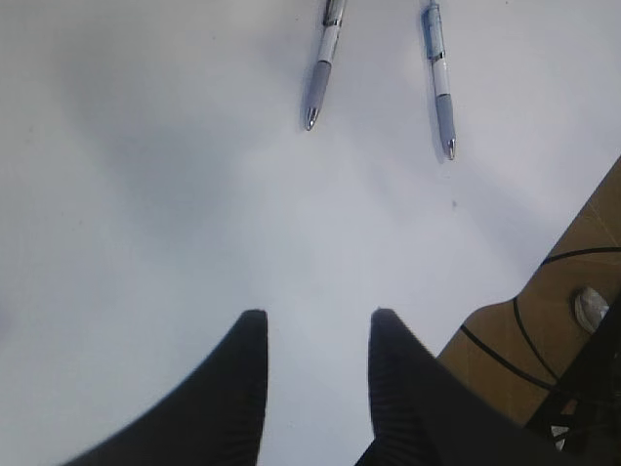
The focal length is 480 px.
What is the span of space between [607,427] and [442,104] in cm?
32.3

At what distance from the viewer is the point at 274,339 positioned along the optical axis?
0.321 metres

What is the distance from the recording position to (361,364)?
1.128 ft

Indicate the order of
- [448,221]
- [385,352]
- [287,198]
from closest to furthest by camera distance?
[385,352], [287,198], [448,221]

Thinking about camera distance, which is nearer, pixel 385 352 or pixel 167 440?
pixel 167 440

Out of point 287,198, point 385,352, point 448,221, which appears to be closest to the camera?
point 385,352

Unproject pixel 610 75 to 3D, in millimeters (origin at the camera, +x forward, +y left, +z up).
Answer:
(517, -324, 170)

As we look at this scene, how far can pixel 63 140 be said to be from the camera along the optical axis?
0.935 ft

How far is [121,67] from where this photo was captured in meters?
0.304

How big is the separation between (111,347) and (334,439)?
0.512ft

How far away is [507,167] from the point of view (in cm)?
43.1

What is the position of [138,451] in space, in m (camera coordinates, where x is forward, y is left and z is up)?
(0.065, 0.023, -0.029)

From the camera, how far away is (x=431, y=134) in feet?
1.315

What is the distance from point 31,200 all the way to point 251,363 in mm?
237

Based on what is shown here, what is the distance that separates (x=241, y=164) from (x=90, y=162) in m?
0.093

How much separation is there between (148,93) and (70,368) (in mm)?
172

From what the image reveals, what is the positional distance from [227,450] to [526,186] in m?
0.428

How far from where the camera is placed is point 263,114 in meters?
0.340

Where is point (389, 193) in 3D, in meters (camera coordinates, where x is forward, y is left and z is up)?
(0.375, -0.062, 0.031)

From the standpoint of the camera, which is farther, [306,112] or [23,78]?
[306,112]

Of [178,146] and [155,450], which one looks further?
[178,146]

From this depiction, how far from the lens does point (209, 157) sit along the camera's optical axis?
12.56 inches

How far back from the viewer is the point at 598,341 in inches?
17.79
